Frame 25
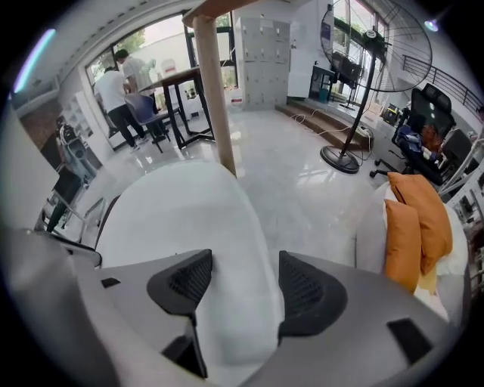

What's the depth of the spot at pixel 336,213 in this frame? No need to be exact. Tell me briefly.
62 cm.
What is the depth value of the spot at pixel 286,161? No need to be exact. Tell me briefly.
Depth: 96 cm.
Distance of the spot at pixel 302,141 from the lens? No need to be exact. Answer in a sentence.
It's about 120 cm away.
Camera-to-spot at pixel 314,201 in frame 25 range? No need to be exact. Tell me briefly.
Close to 68 cm.
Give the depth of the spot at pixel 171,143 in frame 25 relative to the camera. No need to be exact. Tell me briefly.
Close to 142 cm.
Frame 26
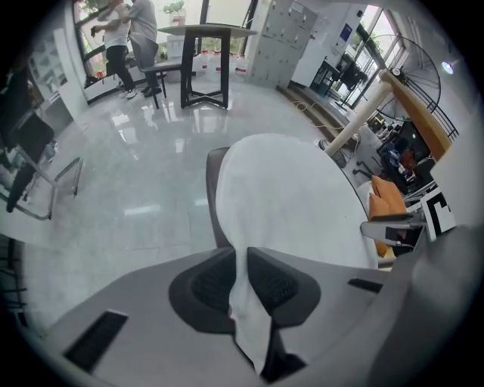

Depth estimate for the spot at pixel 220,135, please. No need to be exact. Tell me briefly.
Around 87 cm.
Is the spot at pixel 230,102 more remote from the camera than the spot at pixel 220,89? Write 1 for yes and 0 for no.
0
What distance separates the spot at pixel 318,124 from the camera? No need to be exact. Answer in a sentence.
Its depth is about 141 cm.
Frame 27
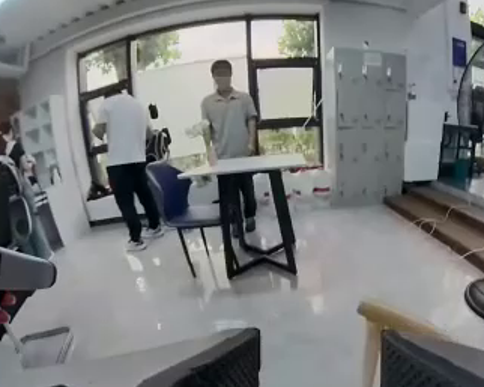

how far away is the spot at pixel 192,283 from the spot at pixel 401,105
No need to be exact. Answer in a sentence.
I'd say 302 cm.
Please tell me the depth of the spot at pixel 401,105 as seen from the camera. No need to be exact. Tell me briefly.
About 232 cm from the camera.
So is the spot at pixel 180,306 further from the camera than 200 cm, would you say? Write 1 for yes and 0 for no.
0
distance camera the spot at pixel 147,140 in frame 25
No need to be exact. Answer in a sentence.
It's about 178 cm away.
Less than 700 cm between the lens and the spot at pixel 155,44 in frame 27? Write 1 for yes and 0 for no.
1
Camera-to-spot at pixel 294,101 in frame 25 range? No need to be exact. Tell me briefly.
Somewhere near 206 cm.
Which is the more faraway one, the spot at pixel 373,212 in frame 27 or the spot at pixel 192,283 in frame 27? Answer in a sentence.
The spot at pixel 373,212 in frame 27 is the farther one.
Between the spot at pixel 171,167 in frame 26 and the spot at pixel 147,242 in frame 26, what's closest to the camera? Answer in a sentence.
The spot at pixel 147,242 in frame 26 is in front.
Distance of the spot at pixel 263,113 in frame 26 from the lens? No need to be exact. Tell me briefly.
Roughly 120 cm.
